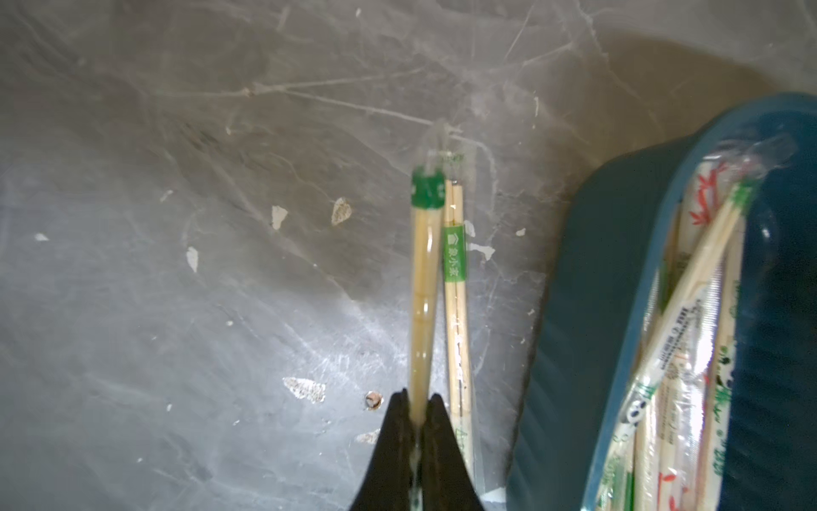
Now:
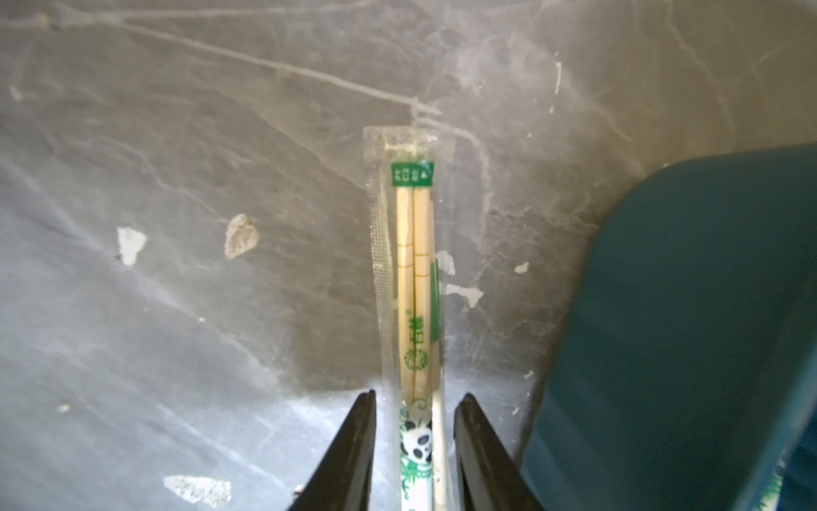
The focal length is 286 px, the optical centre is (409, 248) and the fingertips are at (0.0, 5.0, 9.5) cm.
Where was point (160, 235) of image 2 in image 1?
[295, 210]
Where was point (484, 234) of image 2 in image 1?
[494, 209]
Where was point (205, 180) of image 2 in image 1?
[323, 176]
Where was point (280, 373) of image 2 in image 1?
[361, 304]
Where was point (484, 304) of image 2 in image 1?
[496, 258]
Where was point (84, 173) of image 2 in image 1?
[258, 174]
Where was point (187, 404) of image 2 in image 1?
[302, 324]
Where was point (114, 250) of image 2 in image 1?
[269, 219]
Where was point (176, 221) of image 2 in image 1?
[305, 202]
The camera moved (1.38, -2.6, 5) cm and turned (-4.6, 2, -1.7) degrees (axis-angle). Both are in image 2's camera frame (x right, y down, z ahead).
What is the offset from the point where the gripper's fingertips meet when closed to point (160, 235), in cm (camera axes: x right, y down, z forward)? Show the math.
Match in image 1: (295, 210)
Lens distortion: small
Without the rotation = (295, 210) rotated by (4.6, -2, 1.7) degrees = (283, 182)
Disparity in x = 283 − 160 = 123 px
Pixels from centre = 283 − 409 = -126 px
Depth = (focal length × move right − pixels from centre × move ahead) / disparity = (286 × 1.38 − (-126) × 5) / 123 = (394.68 − (-630)) / 123 = 1024.68 / 123 = 8.3 cm
Right of the camera = (x − centre x) × depth / focal length = (160 − 409) × 8.3 / 286 = -7.2 cm
Down from the camera = (y − centre y) × depth / focal length = (235 − 248) × 8.3 / 286 = -0.4 cm
From the fingertips = (right, down, depth) − fingertips = (-7.2, -0.4, 8.3) − (0.0, 5.0, 9.5) = (-7.2, -5.4, -1.2) cm
If I closed now, would that point be between the fingertips? no
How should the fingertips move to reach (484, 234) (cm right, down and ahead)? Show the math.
Match in image 1: (494, 209)
Lens distortion: small
Without the rotation = (494, 209) rotated by (4.6, -2, 1.7) degrees = (486, 188)
Disparity in y = 188 − 234 = -46 px
Pixels from centre = 188 − 248 = -60 px
Depth = (focal length × move down − pixels from centre × move ahead) / disparity = (286 × (-2.6) − (-60) × 5) / (-46) = (-743.6 − (-300)) / (-46) = -443.6 / (-46) = 9.6 cm
Right of the camera = (x − centre x) × depth / focal length = (484 − 409) × 9.6 / 286 = 2.5 cm
Down from the camera = (y − centre y) × depth / focal length = (234 − 248) × 9.6 / 286 = -0.5 cm
From the fingertips = (right, down, depth) − fingertips = (2.5, -0.5, 9.6) − (0.0, 5.0, 9.5) = (2.5, -5.5, 0.1) cm
If I closed now, would that point be between the fingertips? no
